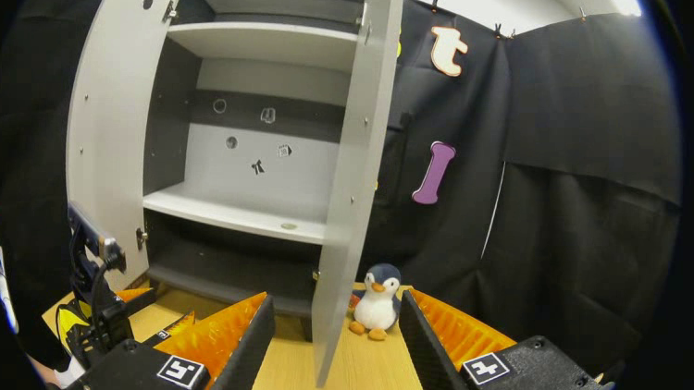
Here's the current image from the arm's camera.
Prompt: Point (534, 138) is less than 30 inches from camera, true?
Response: no

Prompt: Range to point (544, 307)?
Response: 30.7 inches

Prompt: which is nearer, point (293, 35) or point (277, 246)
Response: point (293, 35)

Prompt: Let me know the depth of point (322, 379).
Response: 13.9 inches

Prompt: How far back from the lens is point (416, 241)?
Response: 44.7 inches

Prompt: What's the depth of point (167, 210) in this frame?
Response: 19.8 inches

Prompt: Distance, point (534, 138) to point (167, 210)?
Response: 50.0 inches

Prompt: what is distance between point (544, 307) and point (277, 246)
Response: 41.3 inches

